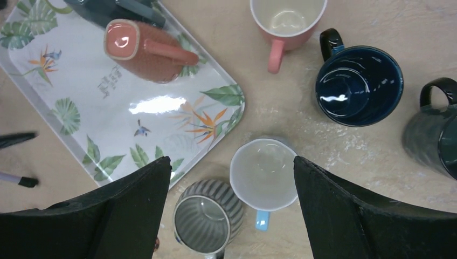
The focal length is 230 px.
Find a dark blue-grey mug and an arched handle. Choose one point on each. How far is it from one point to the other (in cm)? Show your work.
Dark blue-grey mug: at (359, 82), depth ≈ 32.3 cm
Arched handle: at (185, 58), depth ≈ 32.1 cm
Difference in the image plane ≈ 24.4 cm
Depth difference = 32.3 − 32.1 = 0.2 cm
Total distance = √(difference in the image plane² + depth difference²) = √(24.4² + 0.2²) = 24.4 cm
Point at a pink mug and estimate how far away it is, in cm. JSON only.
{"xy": [286, 18], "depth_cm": 34.5}
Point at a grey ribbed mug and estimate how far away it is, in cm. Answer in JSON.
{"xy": [208, 209], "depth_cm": 39.2}
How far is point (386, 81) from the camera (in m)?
0.271
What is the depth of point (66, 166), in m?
0.457
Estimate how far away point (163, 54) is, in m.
0.303
